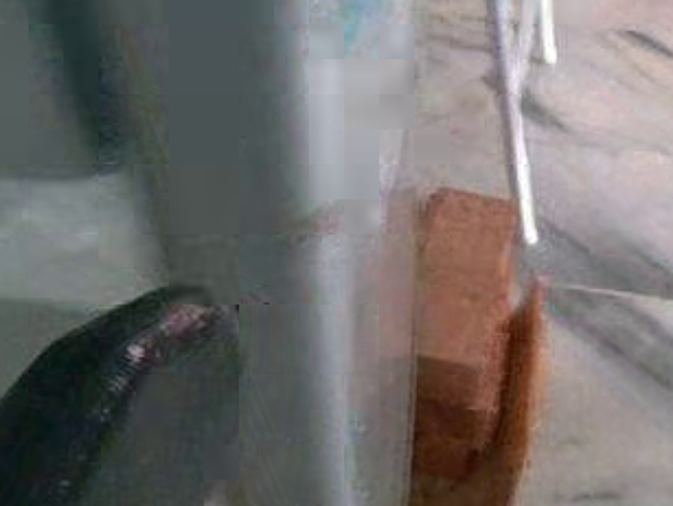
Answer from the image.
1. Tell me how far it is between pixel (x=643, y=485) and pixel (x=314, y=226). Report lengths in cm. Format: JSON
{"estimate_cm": 81.3}
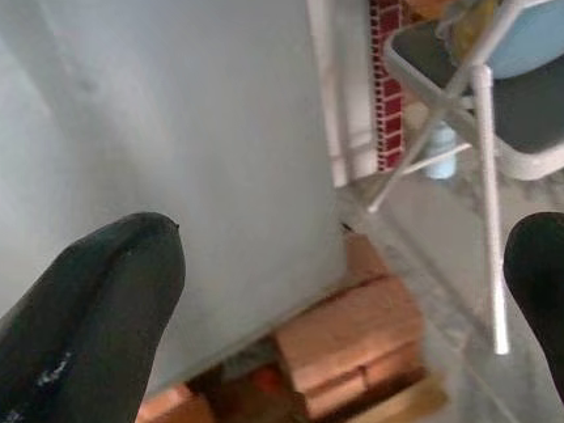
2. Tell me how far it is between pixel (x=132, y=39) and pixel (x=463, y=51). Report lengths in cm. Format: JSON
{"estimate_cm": 42.8}
